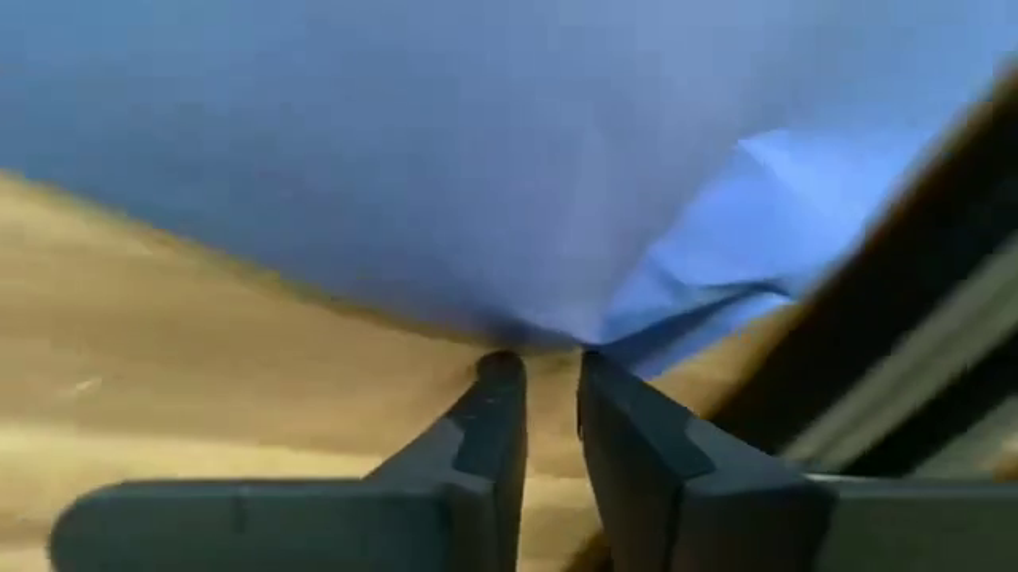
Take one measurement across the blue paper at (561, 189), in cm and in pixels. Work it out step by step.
Physical size ~ 14.5 cm
Endpoints: (69, 189), (897, 189)
Size in the image = 897 - 69 = 828 px
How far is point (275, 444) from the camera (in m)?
0.111
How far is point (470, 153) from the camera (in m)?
0.083
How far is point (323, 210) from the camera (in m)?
0.084
